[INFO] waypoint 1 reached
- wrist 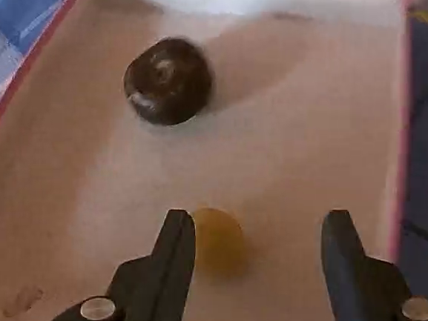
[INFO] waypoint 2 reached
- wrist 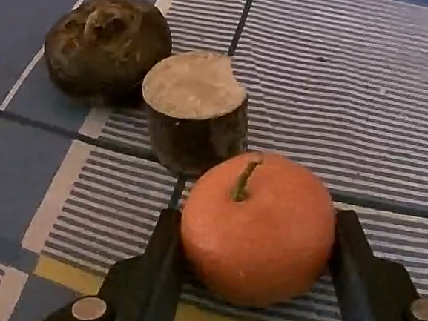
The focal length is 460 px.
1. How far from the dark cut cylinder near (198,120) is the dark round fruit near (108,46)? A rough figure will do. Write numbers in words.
Forty-five millimetres.
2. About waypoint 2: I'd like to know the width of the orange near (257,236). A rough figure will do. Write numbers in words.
Thirty-five millimetres.
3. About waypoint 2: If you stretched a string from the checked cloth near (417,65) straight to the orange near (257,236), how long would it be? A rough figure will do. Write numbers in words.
One hundred nine millimetres.
